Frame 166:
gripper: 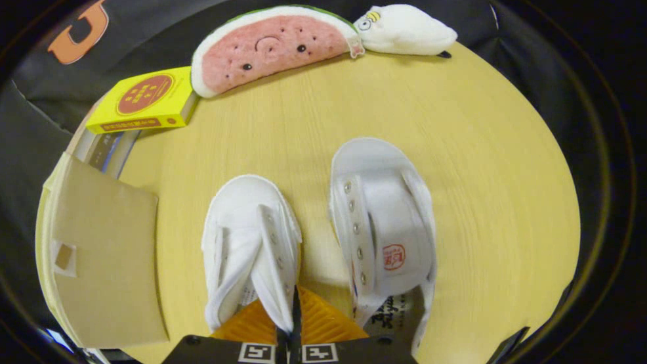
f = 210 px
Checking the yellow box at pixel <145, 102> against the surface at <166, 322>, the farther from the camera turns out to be the yellow box at pixel <145, 102>.
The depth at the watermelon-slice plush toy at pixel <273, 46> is 25.0cm.
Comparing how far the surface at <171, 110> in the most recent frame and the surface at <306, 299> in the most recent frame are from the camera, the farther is the surface at <171, 110> in the most recent frame.
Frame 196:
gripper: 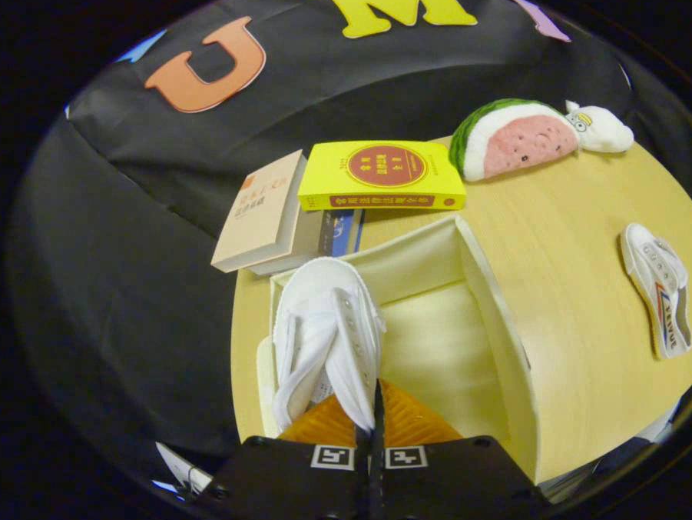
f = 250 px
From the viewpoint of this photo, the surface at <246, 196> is 48.4cm away.
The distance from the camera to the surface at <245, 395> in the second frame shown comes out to 38.1cm.
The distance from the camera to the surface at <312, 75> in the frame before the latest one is 31.0cm.
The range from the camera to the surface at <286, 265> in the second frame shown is 39.8cm.
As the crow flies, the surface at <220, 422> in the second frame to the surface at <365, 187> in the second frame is 96.6cm.
